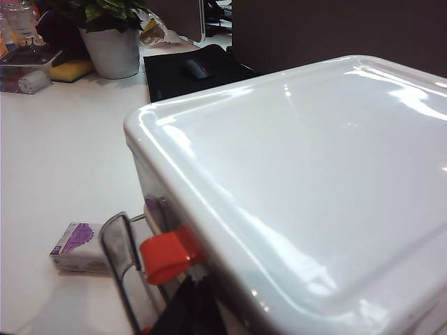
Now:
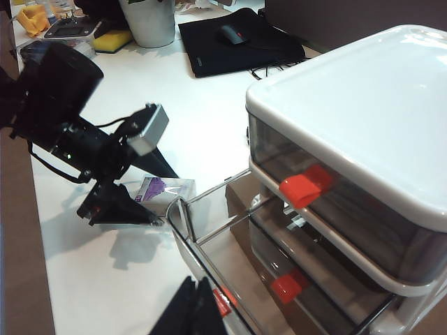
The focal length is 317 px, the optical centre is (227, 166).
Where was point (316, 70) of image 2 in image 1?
[233, 102]
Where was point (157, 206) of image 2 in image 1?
[79, 260]
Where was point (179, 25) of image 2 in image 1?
[144, 58]
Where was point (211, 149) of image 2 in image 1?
hidden
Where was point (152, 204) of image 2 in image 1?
[73, 257]
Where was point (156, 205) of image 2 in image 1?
[77, 258]
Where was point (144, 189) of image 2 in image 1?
[66, 238]
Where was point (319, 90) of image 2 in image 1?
[229, 128]
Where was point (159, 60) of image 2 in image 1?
[118, 91]
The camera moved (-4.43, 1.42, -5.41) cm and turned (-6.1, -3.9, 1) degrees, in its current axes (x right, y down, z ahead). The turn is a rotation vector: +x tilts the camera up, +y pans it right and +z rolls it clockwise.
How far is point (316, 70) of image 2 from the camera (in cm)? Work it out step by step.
Same point in image 1: (233, 102)
Lens distortion: small
With the camera's turn undone = (233, 102) rotated by (6.1, 3.9, -1) degrees = (254, 65)
Shift in x = 254 - 316 = -62 px
Pixels from centre = 254 - 227 = 27 px
Depth = (focal length * move right - pixels from centre * move ahead) / shift = (317 * (-4.43) - 27 * (-5.41)) / (-62) = (-1404.31 - (-146.07)) / (-62) = -1258.24 / (-62) = 20.3 cm
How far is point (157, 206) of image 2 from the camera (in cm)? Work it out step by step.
Same point in image 1: (79, 260)
Lens distortion: small
With the camera's turn undone = (79, 260) rotated by (6.1, 3.9, -1) degrees = (109, 224)
Shift in x = 109 - 157 = -48 px
Pixels from centre = 109 - 227 = -118 px
Depth = (focal length * move right - pixels from centre * move ahead) / shift = (317 * (-4.43) - (-118) * (-5.41)) / (-48) = (-1404.31 - 638.38) / (-48) = -2042.69 / (-48) = 42.6 cm
